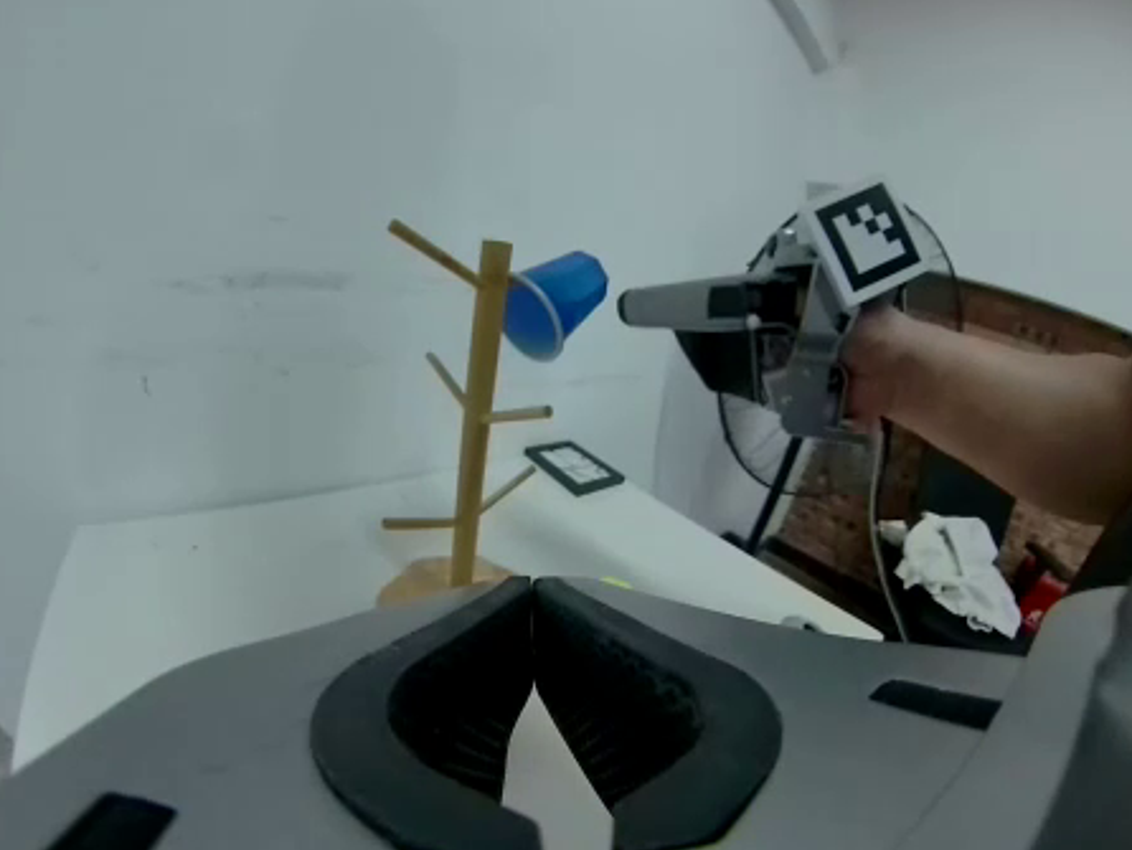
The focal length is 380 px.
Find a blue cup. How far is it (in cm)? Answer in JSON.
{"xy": [554, 295], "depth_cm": 26.4}
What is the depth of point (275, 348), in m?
0.414
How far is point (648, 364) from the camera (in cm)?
85.5
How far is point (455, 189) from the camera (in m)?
0.478
